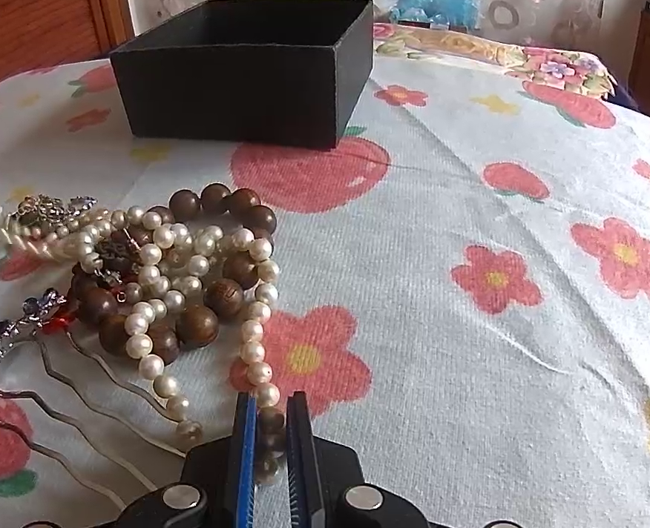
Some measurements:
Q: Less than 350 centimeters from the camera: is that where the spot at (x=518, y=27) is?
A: yes
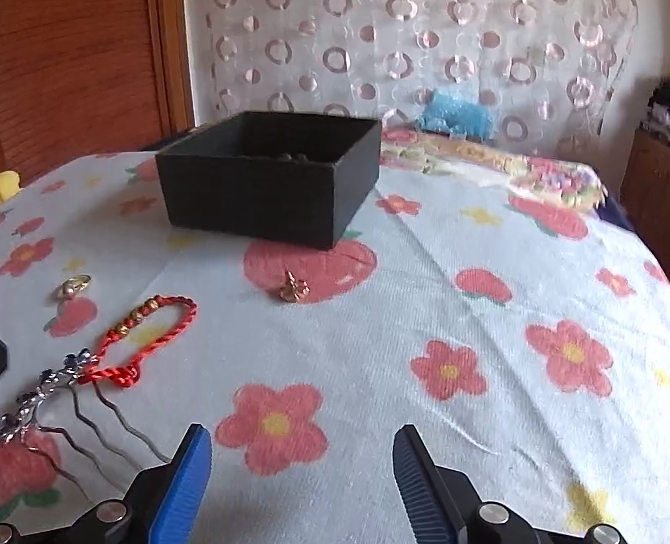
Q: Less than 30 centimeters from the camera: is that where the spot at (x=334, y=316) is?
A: yes
